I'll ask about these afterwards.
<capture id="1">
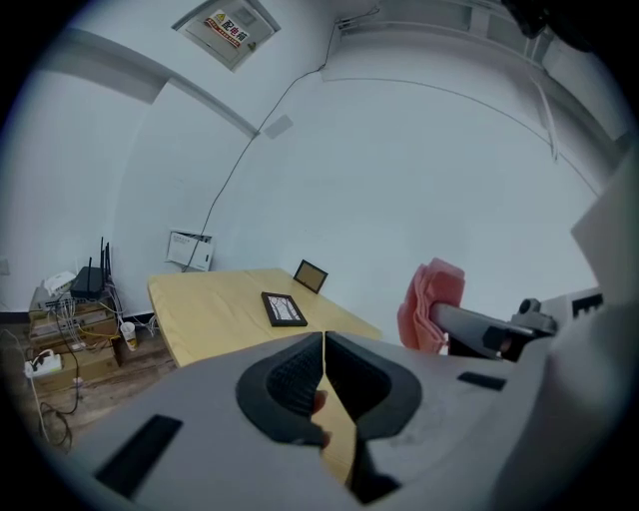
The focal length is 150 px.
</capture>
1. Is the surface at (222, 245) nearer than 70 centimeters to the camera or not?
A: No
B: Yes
A
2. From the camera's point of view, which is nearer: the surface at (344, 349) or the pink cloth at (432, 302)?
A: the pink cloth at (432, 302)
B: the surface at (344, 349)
B
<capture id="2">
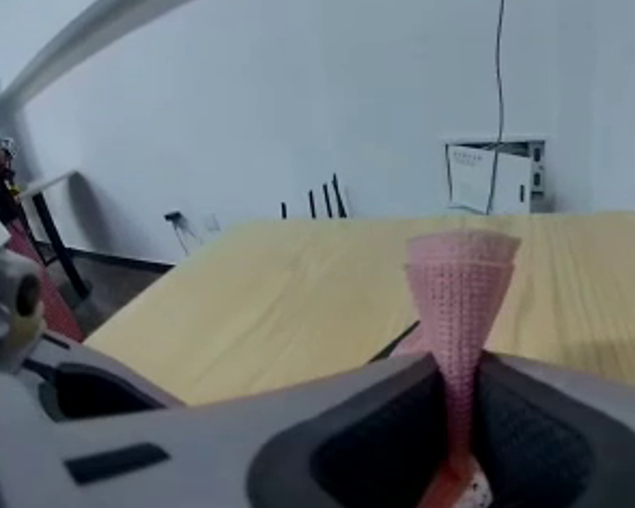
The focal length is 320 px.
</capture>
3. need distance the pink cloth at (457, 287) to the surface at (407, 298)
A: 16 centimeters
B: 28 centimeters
A
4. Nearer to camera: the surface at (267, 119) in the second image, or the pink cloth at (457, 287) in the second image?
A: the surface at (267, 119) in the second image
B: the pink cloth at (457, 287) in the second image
B
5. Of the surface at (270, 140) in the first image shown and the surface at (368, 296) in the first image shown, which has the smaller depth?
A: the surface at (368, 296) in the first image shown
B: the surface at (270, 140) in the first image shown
A
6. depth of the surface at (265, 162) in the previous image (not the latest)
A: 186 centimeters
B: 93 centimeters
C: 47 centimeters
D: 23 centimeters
B
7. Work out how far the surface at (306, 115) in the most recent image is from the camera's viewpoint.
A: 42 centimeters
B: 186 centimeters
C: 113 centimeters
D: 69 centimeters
C
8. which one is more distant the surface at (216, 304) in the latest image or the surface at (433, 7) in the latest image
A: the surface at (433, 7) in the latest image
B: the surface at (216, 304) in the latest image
A
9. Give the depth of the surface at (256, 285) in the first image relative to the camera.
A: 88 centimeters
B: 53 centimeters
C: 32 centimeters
B
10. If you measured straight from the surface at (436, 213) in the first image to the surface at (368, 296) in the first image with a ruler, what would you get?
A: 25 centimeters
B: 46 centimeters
B
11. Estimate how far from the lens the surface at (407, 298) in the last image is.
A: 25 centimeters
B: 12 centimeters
A
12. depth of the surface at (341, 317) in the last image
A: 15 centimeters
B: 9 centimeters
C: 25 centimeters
C
